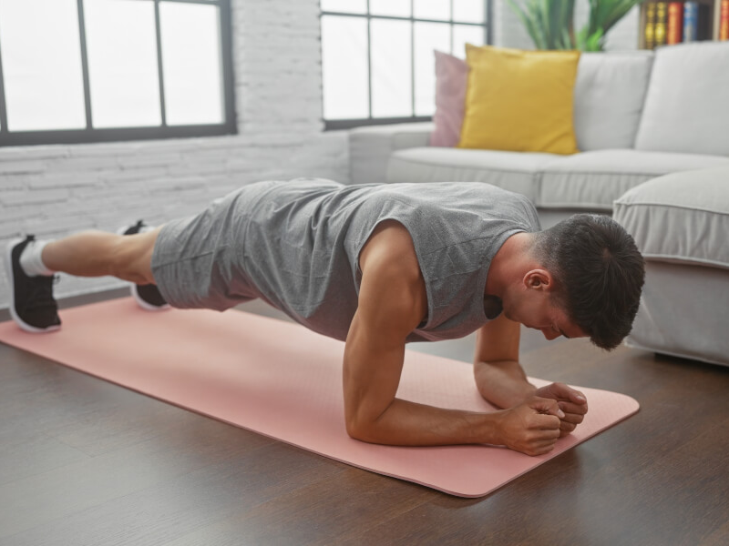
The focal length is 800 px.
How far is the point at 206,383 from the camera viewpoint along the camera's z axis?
1937 millimetres

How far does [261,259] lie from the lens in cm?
174

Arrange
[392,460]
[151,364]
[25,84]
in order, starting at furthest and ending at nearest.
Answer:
[25,84] → [151,364] → [392,460]

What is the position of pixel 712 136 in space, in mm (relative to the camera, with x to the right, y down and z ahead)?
(1265, -499, 2902)

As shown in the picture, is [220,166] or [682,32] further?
[682,32]

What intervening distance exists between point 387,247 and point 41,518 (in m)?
0.73

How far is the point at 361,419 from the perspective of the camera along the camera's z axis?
1484 mm

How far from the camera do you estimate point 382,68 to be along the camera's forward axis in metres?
4.29

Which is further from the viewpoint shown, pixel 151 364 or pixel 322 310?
pixel 151 364

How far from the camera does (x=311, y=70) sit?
146 inches

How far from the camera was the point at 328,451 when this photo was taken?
152cm

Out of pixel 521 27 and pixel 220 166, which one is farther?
pixel 521 27

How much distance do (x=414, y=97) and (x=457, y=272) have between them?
321 cm

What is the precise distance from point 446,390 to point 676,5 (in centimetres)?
320

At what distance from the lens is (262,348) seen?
2215 mm

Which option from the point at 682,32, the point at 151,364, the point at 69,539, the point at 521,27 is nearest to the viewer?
the point at 69,539

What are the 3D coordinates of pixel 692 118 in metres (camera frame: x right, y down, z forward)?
(1.22, -0.58, 2.98)

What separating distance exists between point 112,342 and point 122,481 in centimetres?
91

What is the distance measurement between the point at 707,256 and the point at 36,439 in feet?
5.13

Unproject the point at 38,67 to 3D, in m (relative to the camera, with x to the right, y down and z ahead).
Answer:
(-1.21, -0.76, 2.94)

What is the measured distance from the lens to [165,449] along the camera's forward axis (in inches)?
62.0

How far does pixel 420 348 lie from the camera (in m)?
2.20

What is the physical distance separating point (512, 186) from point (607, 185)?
36 cm
